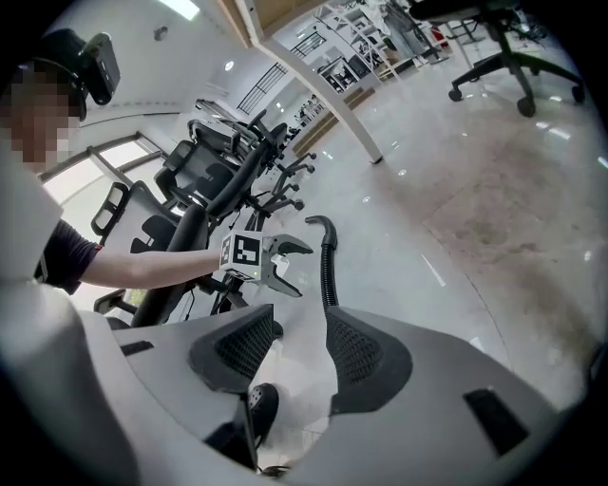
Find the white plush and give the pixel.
not visible

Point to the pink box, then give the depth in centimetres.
can't see any pink box

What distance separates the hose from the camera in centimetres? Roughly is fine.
44 cm

